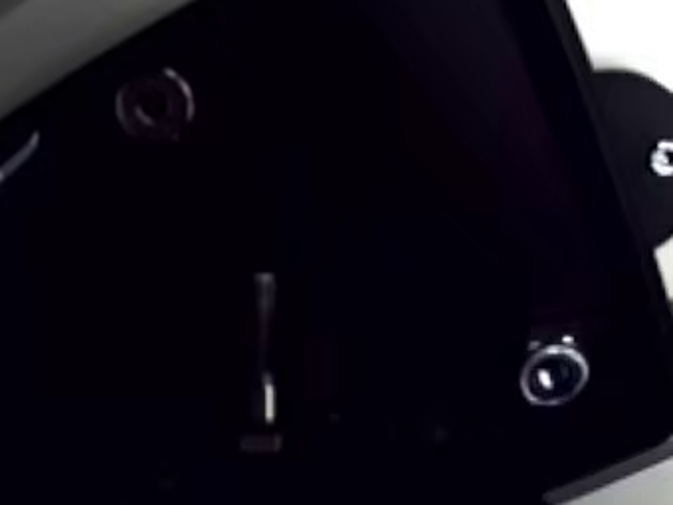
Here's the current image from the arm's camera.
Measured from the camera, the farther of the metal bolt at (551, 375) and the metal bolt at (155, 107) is the metal bolt at (551, 375).
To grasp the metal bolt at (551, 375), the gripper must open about 1.7 cm.
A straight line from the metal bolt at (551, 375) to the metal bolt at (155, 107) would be 11.4 cm long.
